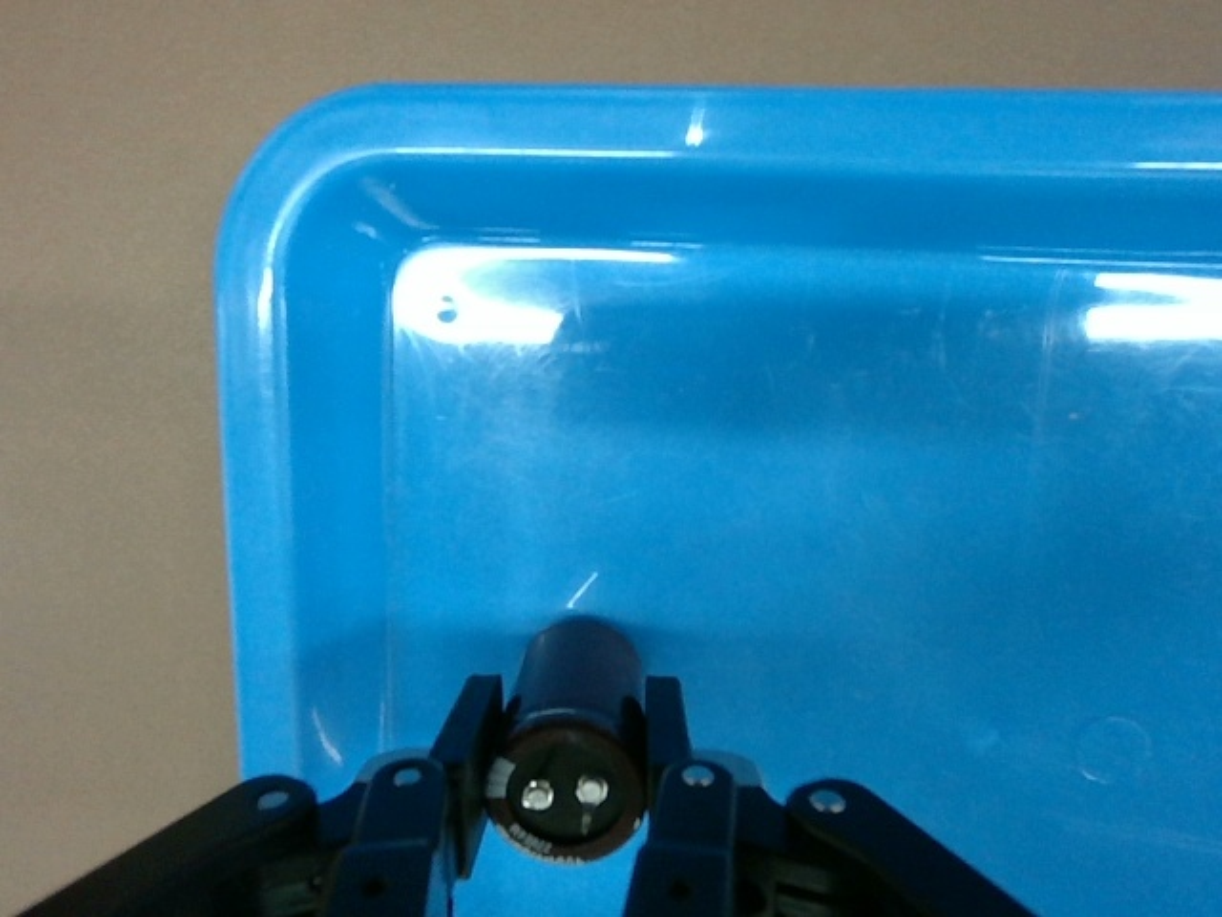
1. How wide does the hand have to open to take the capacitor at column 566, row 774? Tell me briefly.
2.5 cm, roughly.
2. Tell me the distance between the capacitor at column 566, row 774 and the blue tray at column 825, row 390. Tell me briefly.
Somewhere around 9.5 cm.
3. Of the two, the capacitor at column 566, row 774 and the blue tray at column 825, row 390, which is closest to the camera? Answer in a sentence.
The capacitor is the nearer one.
